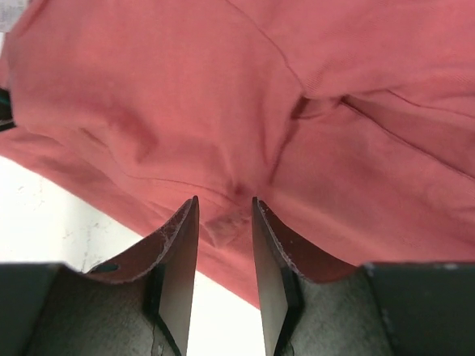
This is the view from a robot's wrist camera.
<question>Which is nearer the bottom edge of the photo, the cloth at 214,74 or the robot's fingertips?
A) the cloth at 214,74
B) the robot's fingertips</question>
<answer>B) the robot's fingertips</answer>
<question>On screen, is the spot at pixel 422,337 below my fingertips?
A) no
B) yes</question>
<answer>B) yes</answer>
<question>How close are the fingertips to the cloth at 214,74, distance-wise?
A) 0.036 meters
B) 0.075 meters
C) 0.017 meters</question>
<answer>B) 0.075 meters</answer>
